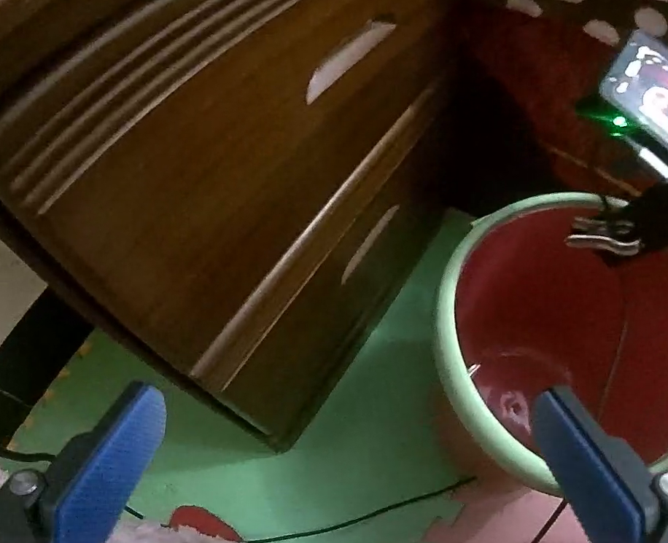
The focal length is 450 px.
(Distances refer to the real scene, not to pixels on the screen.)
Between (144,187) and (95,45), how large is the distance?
6.3 centimetres

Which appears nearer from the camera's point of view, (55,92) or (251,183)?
(55,92)

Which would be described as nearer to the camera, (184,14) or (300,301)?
(184,14)

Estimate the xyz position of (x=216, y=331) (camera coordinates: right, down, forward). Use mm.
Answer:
(-71, 37, 262)

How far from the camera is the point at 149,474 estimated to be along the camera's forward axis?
0.504 meters

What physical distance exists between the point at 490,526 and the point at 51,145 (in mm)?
531

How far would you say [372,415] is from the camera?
52.2 cm

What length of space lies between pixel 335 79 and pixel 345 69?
1.1 cm

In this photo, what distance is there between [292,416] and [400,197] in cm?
25.3

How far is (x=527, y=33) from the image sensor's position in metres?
0.351

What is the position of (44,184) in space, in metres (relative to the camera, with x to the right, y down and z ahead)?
(-0.096, -0.028, 0.123)

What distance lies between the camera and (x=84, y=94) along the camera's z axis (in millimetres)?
119

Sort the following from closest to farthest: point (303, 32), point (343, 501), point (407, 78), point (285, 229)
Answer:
point (303, 32)
point (285, 229)
point (407, 78)
point (343, 501)

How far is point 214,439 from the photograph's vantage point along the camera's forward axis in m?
0.524

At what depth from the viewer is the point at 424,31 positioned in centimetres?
31.2

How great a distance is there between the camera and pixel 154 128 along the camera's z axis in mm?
153

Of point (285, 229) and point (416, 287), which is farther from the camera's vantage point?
point (416, 287)

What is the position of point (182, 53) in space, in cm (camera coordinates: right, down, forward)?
(-5.6, -8.0, 14.4)

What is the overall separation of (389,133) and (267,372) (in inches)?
8.48

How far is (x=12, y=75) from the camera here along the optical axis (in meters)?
0.088

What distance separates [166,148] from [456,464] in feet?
1.539

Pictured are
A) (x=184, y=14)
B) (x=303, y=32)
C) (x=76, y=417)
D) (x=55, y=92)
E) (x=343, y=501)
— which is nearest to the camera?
(x=55, y=92)

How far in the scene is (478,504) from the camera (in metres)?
0.450
